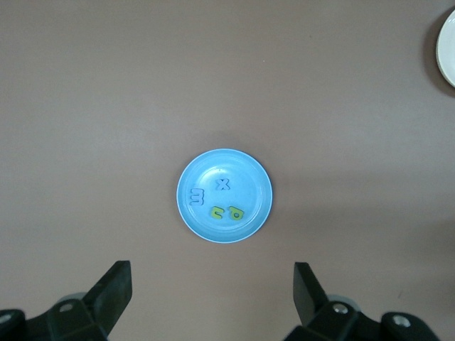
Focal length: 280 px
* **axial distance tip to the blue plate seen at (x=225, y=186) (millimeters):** 432
